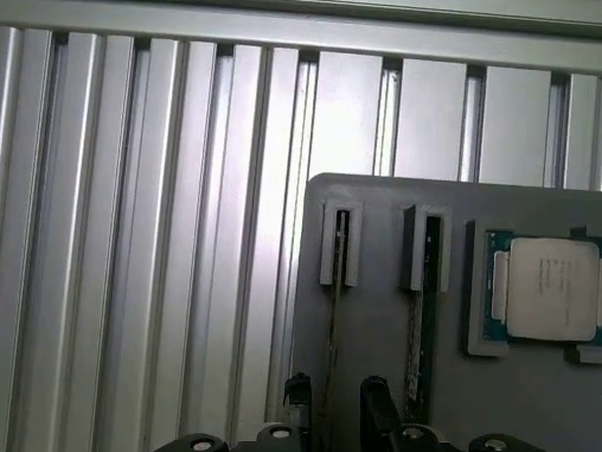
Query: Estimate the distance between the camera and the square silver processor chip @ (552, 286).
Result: about 19.2 centimeters
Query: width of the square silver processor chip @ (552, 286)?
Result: about 3.8 centimeters
